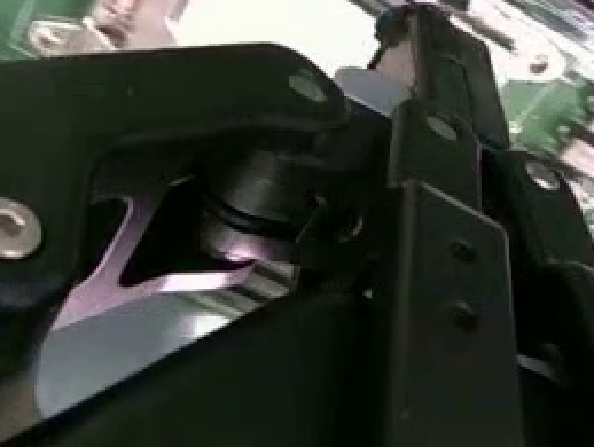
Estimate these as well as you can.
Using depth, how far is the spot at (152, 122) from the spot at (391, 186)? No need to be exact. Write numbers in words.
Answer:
one inch
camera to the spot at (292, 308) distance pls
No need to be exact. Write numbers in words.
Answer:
three inches
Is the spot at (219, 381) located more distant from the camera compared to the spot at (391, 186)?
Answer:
no
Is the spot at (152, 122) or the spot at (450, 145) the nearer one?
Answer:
the spot at (152, 122)
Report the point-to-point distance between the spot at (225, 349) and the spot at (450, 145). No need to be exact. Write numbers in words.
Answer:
two inches
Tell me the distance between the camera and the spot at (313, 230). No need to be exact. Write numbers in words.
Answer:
four inches
